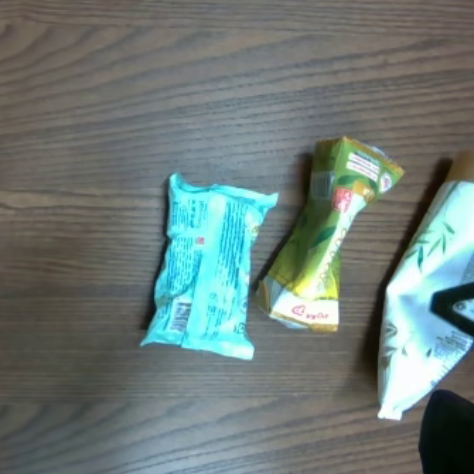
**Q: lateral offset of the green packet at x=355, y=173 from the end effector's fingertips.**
12 cm to the right, roughly.

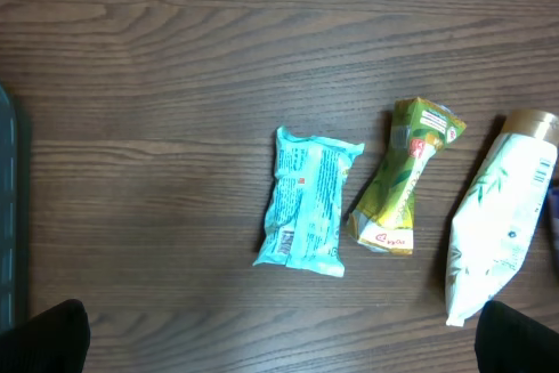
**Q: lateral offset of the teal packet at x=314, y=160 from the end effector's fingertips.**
3 cm to the right, roughly.

